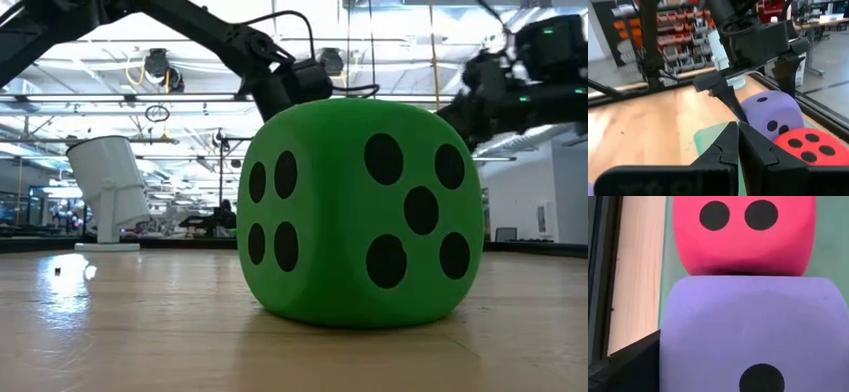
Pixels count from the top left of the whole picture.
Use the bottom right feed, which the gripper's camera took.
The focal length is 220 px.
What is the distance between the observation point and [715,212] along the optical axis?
0.112 m

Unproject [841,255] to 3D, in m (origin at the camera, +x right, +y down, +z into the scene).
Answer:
(0.104, -0.032, 0.181)

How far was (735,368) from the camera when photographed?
74mm

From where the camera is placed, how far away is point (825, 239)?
186 mm

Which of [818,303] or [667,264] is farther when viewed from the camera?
[667,264]

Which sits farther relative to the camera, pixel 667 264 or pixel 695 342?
pixel 667 264

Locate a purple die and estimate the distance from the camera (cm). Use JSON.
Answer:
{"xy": [758, 350], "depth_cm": 7.5}

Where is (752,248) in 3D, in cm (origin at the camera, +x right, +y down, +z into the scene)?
(1.6, -2.1, 10.7)

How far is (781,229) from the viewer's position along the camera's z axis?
10.5cm

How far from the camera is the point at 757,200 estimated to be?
0.354 ft

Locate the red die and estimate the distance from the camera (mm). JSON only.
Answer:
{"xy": [744, 219], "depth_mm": 108}

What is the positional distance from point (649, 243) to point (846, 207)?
0.181 meters

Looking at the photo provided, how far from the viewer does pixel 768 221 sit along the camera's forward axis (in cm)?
10.6

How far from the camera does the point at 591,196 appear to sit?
0.731 feet

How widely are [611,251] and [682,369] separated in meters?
0.181

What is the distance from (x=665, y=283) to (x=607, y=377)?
15.1 cm

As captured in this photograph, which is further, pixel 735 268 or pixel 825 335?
pixel 735 268

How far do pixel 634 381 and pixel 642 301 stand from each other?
148 millimetres

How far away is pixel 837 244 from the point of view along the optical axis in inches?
7.20
